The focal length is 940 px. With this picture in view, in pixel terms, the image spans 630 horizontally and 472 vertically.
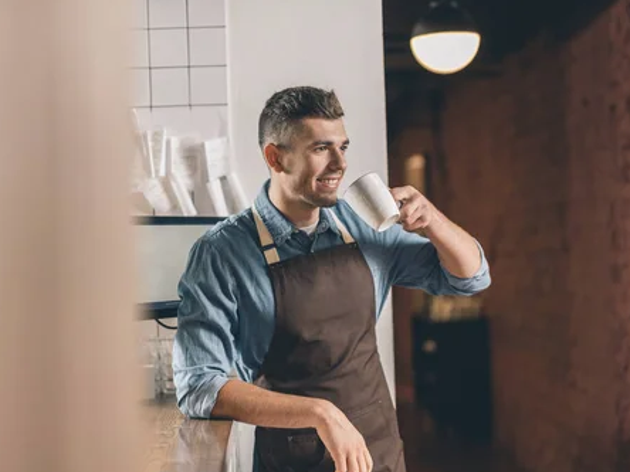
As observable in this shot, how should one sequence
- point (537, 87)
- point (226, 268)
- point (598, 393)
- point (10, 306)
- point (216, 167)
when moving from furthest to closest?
1. point (537, 87)
2. point (598, 393)
3. point (216, 167)
4. point (226, 268)
5. point (10, 306)

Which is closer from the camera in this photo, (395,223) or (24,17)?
(24,17)

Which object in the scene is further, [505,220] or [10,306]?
[505,220]

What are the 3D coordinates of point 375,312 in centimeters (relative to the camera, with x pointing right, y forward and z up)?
(16, 250, -20)

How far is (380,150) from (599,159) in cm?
201

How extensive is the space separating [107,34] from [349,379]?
1.97m

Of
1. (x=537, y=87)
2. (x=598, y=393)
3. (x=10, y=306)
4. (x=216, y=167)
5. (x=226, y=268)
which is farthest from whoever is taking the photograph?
(x=537, y=87)

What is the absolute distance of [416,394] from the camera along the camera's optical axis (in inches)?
336

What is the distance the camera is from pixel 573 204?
5.38 meters

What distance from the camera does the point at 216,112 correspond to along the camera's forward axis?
10.7 ft

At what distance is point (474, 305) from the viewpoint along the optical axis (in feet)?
26.5

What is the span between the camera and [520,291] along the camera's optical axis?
21.6 feet

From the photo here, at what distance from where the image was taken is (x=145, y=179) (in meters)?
3.03

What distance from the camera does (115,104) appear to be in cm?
47

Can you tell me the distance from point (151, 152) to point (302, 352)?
41.0 inches

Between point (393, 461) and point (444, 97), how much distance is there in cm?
668

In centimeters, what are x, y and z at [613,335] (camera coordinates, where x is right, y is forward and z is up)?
(149, 473, -50)

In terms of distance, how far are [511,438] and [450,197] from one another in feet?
8.58

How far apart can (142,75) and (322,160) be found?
120cm

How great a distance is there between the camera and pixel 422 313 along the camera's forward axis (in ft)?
28.0

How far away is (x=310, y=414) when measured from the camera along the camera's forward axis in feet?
6.21

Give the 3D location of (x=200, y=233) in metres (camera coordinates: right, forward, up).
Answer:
(-0.35, 2.88, 0.01)

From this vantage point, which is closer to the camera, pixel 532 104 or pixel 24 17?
pixel 24 17
